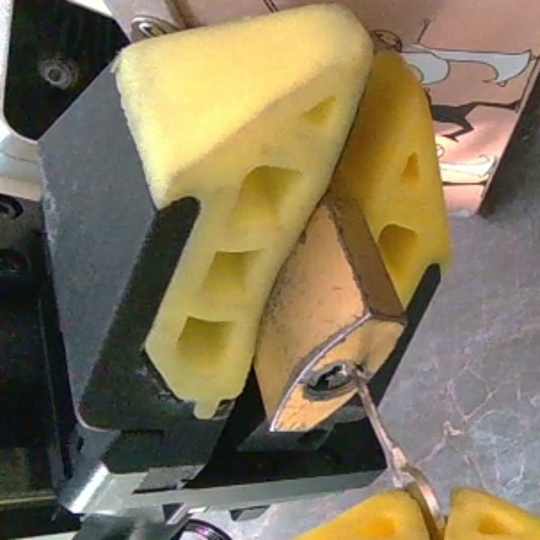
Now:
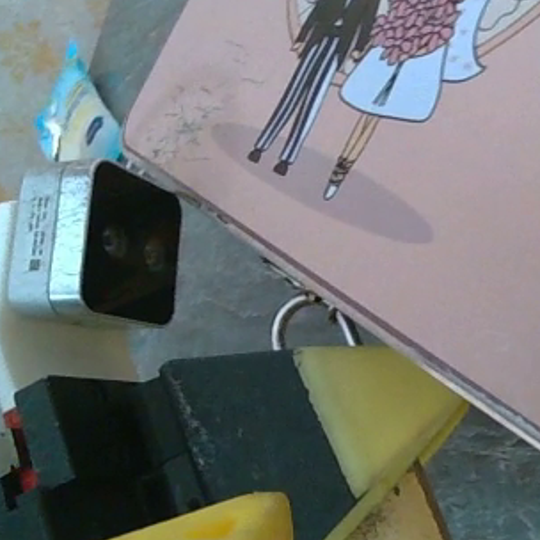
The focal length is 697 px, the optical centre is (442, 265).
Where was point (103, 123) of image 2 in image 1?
hidden
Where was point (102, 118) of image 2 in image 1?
hidden
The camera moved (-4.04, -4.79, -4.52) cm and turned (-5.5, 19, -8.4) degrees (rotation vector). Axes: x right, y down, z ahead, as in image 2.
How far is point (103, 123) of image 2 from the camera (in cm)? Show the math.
Match in image 1: hidden, so can't triangulate
Depth ≈ 52.1 cm
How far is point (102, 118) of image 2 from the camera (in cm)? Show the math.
Match in image 1: hidden, so can't triangulate
Depth ≈ 52.4 cm
